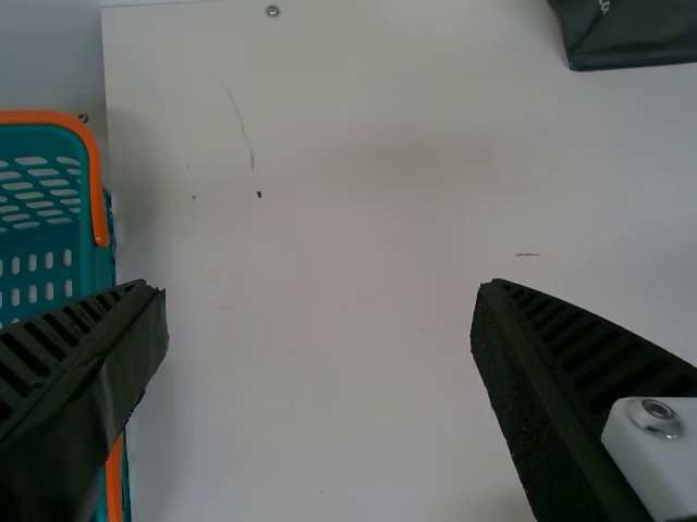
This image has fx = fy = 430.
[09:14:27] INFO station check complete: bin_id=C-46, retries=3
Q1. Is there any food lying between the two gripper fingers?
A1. No, there isn't any.

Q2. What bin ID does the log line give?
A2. The log line gives the bin ID as C-46.

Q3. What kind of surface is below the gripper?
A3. A flat, white, slightly marked surface

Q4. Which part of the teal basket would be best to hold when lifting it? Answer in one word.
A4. Handle

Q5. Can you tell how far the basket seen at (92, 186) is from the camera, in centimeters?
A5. 31.1

